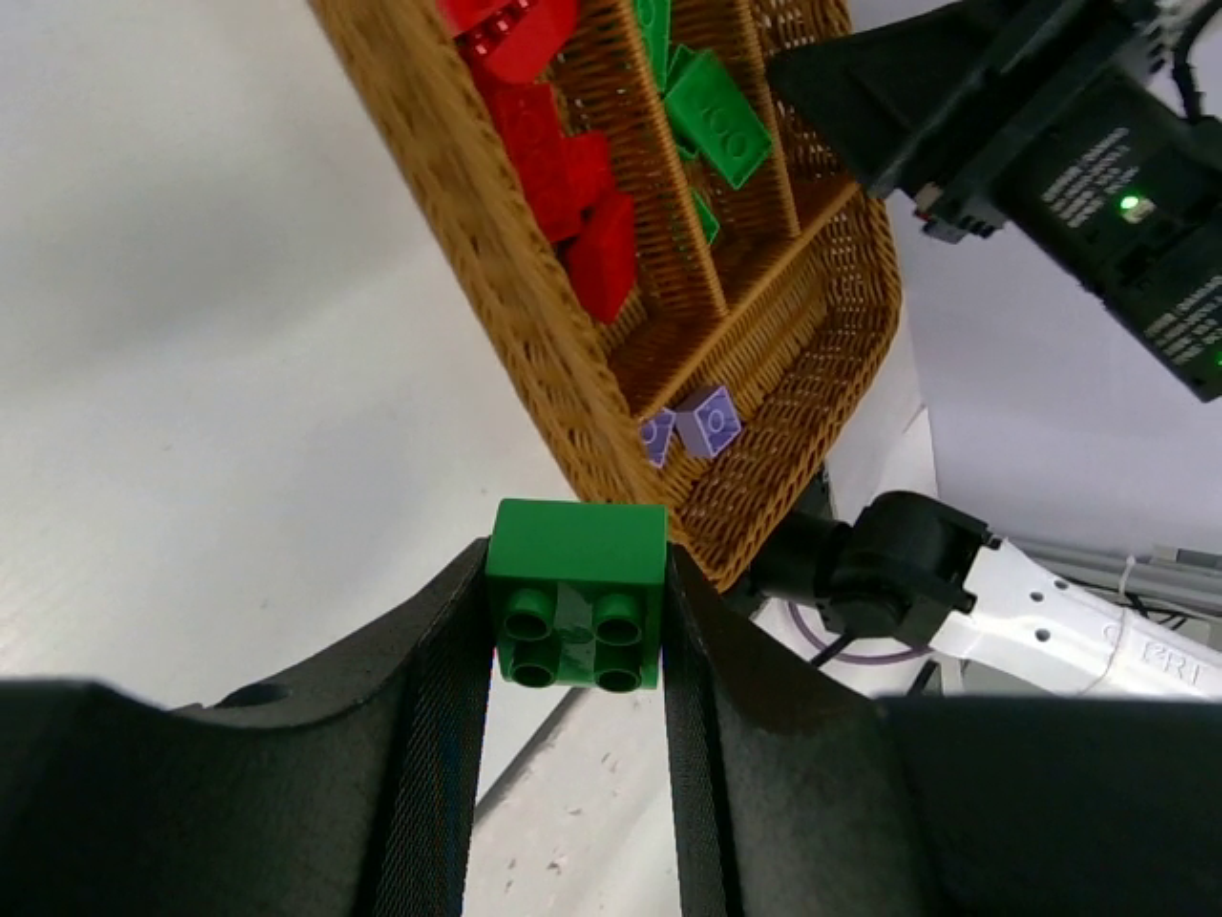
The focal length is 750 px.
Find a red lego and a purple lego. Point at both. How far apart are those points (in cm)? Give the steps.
Red lego: pixel (600, 258), depth ≈ 34.6 cm
Purple lego: pixel (711, 425), depth ≈ 43.8 cm
Offset across the image ≈ 9.6 cm
Depth offset = 43.8 - 34.6 = 9.2 cm
Distance = sqrt(offset across the image^2 + depth offset^2) = sqrt(9.6^2 + 9.2^2) = 13.3 cm
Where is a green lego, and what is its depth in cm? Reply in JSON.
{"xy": [575, 572], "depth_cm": 12.7}
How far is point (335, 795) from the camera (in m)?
0.060
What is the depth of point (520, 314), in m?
0.325
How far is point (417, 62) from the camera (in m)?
0.249
